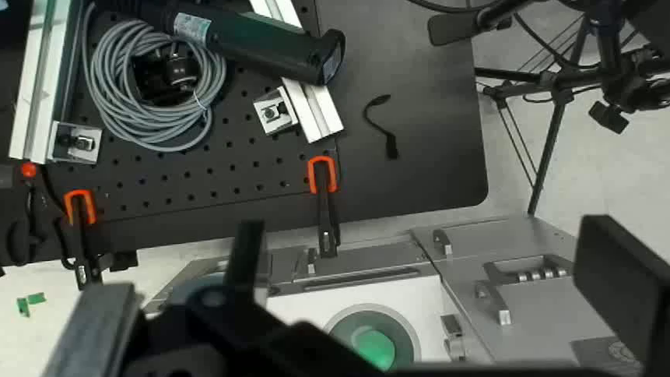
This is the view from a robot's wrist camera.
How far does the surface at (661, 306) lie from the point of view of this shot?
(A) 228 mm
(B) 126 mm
B
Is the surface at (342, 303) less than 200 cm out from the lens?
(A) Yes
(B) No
A
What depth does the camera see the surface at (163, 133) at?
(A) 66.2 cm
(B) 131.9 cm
A
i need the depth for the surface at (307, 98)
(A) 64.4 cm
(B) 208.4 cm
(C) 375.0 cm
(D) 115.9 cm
A
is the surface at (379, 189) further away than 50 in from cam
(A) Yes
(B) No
B
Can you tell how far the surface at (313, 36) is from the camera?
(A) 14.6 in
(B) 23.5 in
B
